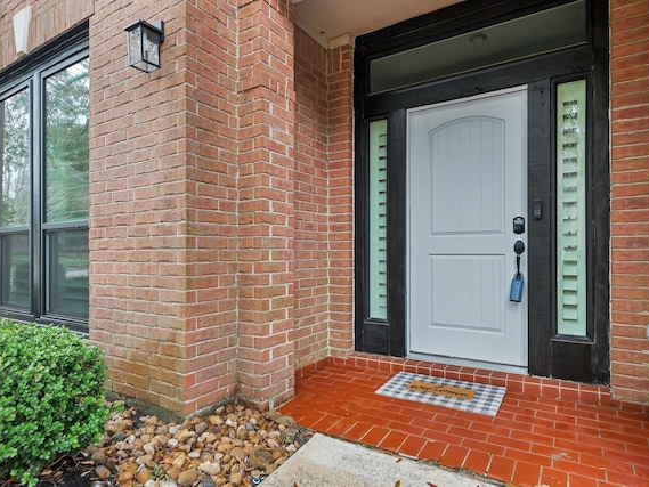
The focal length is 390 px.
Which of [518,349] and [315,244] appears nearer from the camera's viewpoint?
[518,349]

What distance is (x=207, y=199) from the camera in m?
2.13

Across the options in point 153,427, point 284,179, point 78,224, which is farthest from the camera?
point 78,224

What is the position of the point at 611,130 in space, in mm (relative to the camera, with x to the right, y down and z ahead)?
(1639, -644, 2236)

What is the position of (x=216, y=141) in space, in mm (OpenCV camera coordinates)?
(-617, -576, 2185)

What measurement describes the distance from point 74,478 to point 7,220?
9.90 feet

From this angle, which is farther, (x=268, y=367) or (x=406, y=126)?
(x=406, y=126)

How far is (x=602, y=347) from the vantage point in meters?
2.31

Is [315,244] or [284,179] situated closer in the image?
[284,179]

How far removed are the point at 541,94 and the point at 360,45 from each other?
1.44 m

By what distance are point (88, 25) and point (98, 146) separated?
0.94 meters

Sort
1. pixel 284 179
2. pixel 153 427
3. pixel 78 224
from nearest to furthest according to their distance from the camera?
pixel 153 427 < pixel 284 179 < pixel 78 224

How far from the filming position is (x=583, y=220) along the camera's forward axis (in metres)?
2.41

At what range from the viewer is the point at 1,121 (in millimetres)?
3657

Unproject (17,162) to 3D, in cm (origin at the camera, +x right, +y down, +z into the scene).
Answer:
(-278, -73, 345)

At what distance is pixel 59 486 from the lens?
1.51 metres

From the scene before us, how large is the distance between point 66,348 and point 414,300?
89.3 inches

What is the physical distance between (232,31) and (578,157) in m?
2.26

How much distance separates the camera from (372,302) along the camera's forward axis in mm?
3185

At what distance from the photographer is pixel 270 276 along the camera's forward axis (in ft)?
7.49

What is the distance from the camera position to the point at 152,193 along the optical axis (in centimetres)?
218

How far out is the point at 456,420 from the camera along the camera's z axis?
211 cm

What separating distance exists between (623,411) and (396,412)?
126 centimetres
